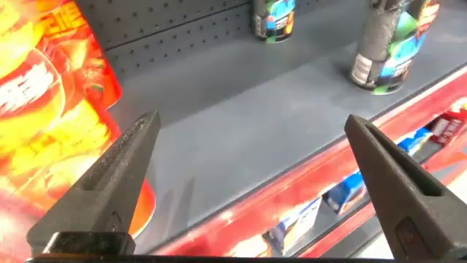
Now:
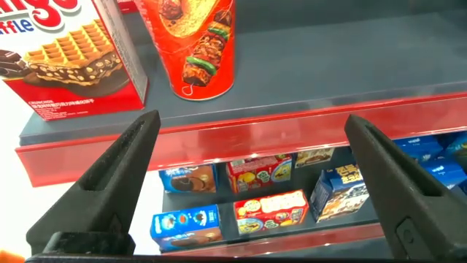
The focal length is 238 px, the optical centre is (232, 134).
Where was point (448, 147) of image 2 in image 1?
hidden
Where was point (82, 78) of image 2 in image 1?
out of view
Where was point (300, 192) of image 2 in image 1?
[258, 237]
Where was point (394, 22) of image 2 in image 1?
[280, 82]
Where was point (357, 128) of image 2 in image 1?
on the gripper
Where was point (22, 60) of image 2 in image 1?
out of view
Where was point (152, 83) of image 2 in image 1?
hidden
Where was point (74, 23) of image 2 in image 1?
out of view
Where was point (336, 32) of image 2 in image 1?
[237, 107]
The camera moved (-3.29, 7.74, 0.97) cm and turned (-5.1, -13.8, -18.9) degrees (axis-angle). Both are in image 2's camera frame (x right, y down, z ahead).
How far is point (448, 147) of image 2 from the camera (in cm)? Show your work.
In image 1: hidden, so can't triangulate
Depth ≈ 51.0 cm
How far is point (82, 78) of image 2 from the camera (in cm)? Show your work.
In image 1: out of view, so can't triangulate
Depth ≈ 18.7 cm
